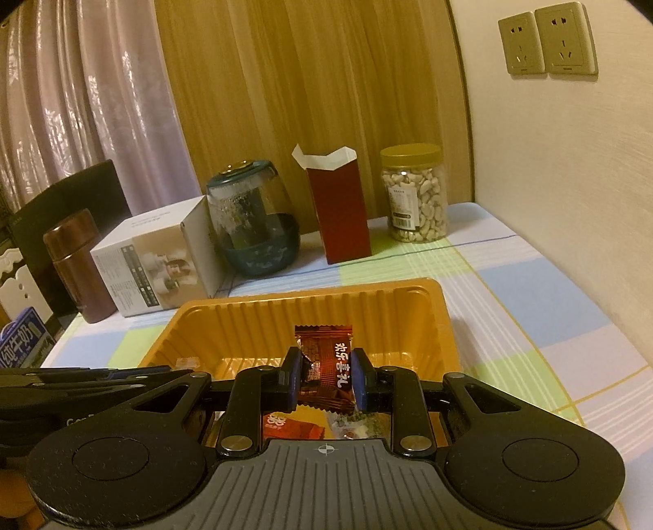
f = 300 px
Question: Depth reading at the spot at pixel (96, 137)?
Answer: 43.1in

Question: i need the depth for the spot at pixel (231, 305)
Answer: 12.1in

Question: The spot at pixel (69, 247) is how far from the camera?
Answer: 15.6in

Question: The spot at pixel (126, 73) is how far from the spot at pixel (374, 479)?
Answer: 66.7in

